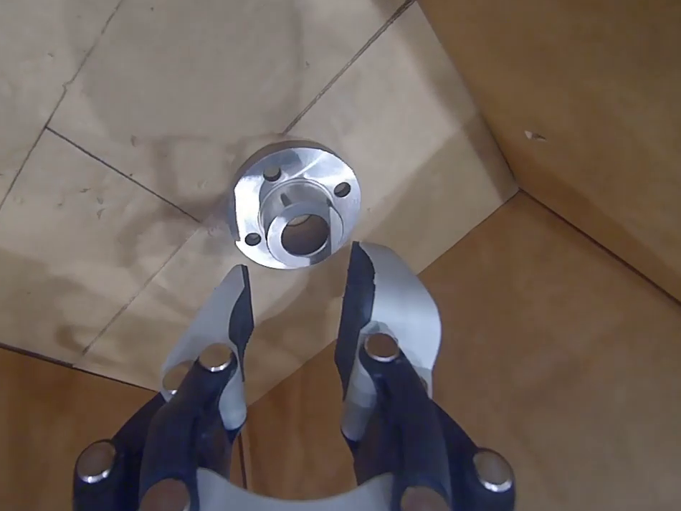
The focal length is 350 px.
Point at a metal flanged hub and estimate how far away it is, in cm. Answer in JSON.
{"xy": [295, 206], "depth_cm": 13.2}
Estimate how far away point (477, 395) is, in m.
0.145
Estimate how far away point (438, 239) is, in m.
0.180
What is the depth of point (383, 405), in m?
0.080
